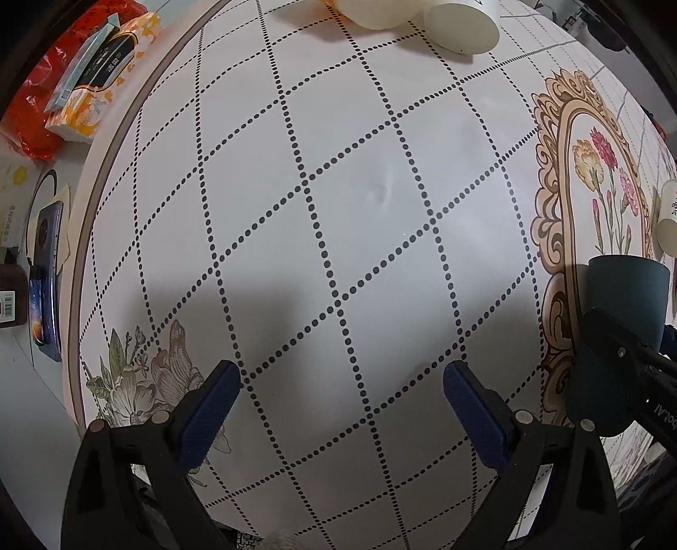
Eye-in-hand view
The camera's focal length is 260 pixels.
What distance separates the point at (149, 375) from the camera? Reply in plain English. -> The distance between the lens and the point at (149, 375) is 200 mm.
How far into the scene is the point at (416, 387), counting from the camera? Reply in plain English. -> The photo places the point at (416, 387) at a depth of 196 mm.
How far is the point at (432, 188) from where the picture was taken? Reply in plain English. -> Relative to the camera, the point at (432, 188) sits at a depth of 193 mm.
